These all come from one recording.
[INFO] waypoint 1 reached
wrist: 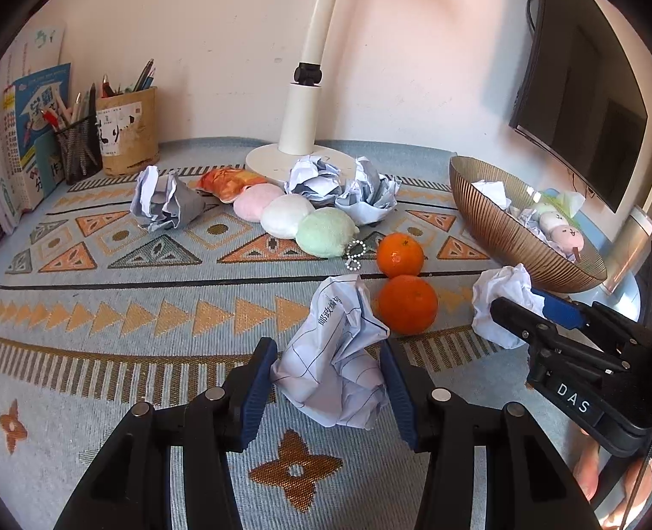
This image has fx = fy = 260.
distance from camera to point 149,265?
~172 millimeters.
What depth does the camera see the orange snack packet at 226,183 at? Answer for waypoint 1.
~228 millimeters.
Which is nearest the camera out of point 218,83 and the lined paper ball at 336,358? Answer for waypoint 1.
The lined paper ball at 336,358.
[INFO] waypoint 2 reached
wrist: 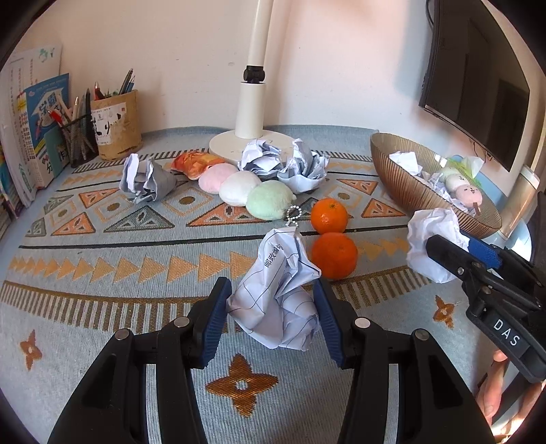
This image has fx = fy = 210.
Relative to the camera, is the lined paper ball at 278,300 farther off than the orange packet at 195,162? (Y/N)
N.
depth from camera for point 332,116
~414 millimeters.
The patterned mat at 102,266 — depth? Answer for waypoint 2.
~146 millimeters.
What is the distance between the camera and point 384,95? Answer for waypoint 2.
~381 millimeters.
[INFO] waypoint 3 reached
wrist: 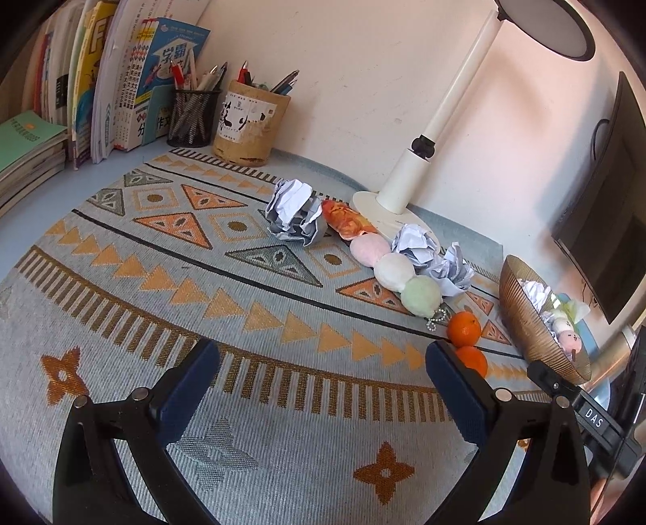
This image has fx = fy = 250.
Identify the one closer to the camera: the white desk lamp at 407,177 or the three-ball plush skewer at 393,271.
The three-ball plush skewer.
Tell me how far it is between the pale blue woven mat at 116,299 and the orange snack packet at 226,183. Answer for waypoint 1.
~143 millimeters.
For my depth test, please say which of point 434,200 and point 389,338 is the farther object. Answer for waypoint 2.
Point 434,200.
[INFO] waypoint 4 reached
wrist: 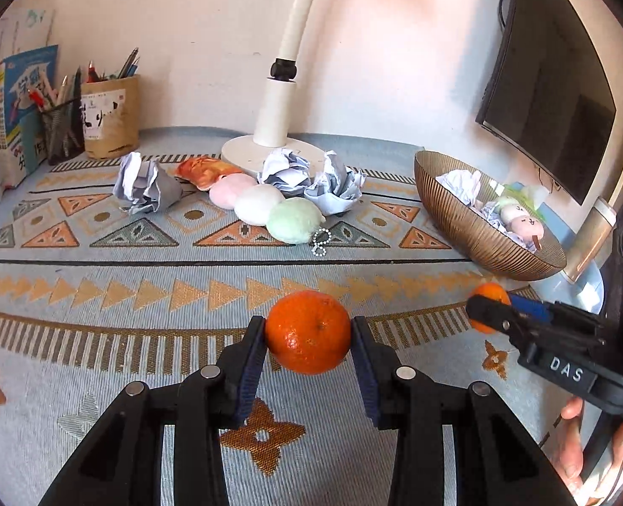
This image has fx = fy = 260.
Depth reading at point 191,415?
~53 millimeters.
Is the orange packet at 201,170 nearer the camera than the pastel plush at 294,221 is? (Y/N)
N.
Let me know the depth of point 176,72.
~293 millimeters.
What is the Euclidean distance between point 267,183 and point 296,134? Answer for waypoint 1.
~124 millimeters.
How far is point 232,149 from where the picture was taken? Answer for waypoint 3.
~311 millimeters.
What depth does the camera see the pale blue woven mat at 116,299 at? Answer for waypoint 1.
~143 millimeters.
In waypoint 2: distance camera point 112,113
~235 millimeters.
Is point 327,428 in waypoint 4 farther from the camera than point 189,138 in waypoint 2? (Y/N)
N.
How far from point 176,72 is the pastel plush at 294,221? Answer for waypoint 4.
~337 millimeters.
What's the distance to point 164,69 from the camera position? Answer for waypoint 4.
~282 millimeters.
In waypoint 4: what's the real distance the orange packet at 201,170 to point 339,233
~155 millimeters.
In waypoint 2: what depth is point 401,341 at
~63 millimeters.
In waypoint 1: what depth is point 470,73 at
~340 millimeters.
